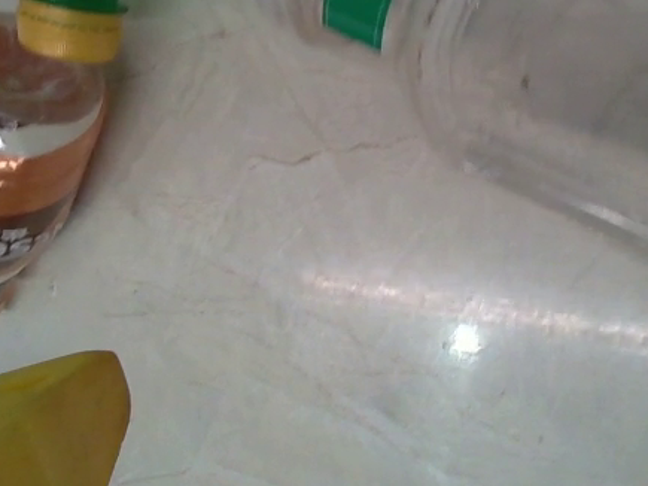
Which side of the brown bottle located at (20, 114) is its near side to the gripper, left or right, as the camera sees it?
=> right
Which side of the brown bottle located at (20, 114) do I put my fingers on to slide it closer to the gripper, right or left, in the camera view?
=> left
